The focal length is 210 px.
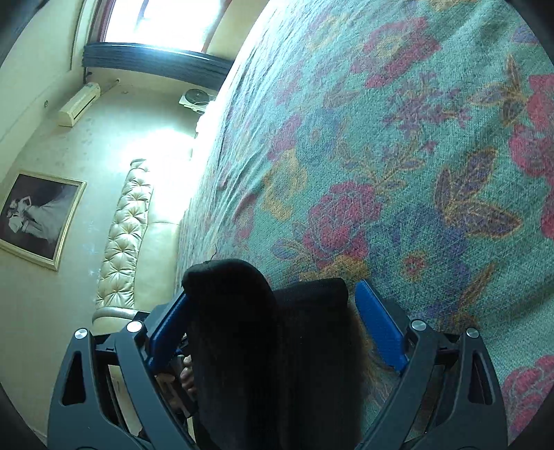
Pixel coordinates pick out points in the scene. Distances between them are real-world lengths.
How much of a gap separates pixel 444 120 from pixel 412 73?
0.142ft

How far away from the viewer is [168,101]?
231.5cm

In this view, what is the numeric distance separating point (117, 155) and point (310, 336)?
7.946ft

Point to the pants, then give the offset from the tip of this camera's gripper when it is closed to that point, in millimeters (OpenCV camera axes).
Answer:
[262, 329], offset (-9, 17, -28)

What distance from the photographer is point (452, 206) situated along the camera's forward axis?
0.069 m

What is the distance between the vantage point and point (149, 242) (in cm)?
124.2

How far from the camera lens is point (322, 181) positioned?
0.507 feet

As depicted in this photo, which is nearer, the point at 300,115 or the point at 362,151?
the point at 362,151

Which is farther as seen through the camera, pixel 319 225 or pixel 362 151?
pixel 319 225

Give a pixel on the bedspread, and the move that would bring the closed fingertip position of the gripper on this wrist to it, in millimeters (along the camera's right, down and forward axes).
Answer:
[416,156], offset (69, -71, -41)

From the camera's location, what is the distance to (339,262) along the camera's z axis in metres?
0.127

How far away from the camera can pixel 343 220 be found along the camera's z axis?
130mm

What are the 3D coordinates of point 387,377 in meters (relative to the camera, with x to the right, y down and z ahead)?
(0.056, 0.078, 0.079)

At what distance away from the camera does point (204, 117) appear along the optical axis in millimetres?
1888

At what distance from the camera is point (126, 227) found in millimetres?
1250

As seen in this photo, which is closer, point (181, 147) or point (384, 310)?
point (384, 310)

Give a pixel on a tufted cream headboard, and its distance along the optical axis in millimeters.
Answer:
(125,235), 1219 millimeters

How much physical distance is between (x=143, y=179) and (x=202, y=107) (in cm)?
138.3

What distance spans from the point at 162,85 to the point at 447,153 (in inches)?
137.01

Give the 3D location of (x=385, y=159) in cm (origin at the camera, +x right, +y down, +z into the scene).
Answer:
(6.0, -3.7, 10.6)
